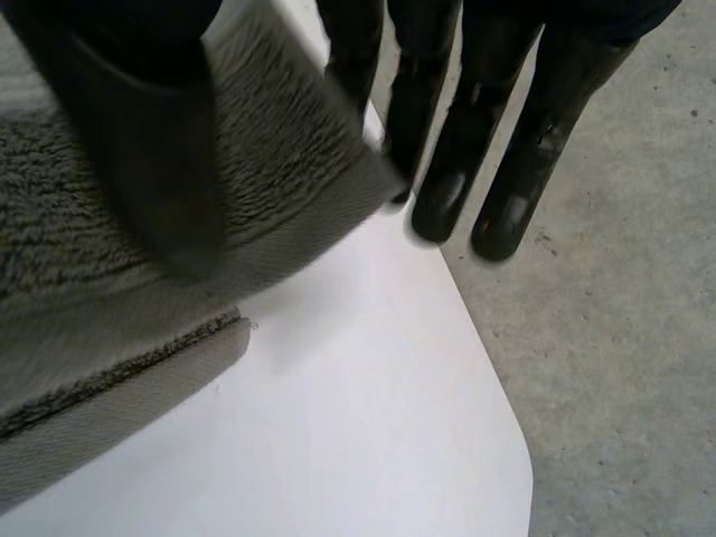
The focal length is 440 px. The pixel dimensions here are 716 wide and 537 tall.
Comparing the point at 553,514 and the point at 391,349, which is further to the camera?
the point at 553,514

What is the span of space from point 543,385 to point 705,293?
181 millimetres

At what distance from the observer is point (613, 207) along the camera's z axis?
1.398ft

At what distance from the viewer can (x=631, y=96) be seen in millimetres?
401

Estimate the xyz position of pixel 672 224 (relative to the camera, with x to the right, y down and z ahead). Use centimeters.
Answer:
(29.8, -3.8, 40.8)

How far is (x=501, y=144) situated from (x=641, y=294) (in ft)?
0.668

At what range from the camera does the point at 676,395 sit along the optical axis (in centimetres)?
43.8

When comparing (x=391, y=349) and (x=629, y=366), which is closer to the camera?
(x=391, y=349)

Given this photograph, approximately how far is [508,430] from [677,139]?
328 mm

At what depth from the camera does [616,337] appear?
17.72 inches

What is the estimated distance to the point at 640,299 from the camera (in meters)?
0.433

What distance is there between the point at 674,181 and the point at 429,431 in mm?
321

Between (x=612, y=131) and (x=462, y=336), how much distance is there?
0.801ft

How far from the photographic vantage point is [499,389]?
0.495 metres

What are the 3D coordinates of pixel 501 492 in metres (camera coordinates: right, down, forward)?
(0.134, 0.207, 0.398)

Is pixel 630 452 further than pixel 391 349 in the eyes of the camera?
Yes

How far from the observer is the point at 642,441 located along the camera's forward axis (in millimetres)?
461

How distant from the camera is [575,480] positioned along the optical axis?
502 mm

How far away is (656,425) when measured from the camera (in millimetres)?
452

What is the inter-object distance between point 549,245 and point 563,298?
58 millimetres

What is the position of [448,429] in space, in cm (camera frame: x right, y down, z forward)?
(7.5, 13.1, 35.0)
